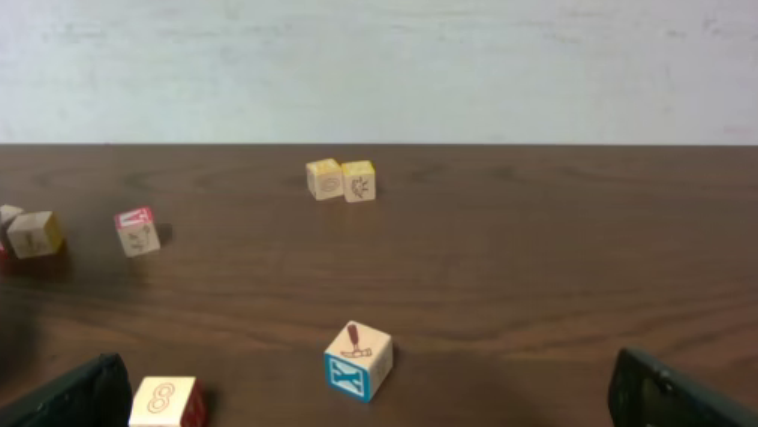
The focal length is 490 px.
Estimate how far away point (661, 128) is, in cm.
55.2
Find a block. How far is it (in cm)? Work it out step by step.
Pixel: (358, 354)
Edge pixels: (343, 392), (373, 328)
Span in pixels = √((373 − 343)² + (392 − 328)²) = 71 px
Real span ≈ 4.1 cm
Distance from the camera = focal length × real span ÷ span in pixels = 490 × 4.1 ÷ 71 = 28.3 cm
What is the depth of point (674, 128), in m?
0.550
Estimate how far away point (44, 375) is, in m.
0.311
